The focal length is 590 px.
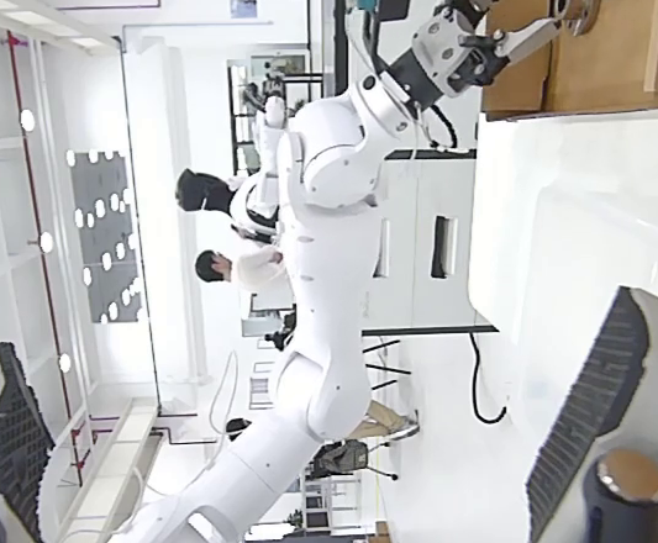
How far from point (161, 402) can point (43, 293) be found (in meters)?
1.846

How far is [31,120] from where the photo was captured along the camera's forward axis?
6314mm

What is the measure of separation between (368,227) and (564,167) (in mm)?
214

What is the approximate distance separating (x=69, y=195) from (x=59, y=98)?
1.021 meters

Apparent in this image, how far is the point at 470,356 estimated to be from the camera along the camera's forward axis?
308.8cm

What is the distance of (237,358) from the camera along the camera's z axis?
678.2 centimetres

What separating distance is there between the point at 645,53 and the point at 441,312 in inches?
29.56

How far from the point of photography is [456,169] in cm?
110.5

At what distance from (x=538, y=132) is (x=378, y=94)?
20.0 cm

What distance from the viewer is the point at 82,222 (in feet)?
21.771

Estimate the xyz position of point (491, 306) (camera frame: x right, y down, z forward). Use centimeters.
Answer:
(21.4, 5.2, 82.0)

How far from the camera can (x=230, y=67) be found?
6196mm

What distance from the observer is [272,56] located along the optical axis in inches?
243.18

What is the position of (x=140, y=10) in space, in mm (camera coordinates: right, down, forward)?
(-1979, -2623, 6167)

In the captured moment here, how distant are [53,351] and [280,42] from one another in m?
4.260

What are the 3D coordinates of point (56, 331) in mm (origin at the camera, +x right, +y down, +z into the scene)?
(-3249, 724, 6827)

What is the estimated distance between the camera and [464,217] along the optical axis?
3.700 feet

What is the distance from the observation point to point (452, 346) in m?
3.302
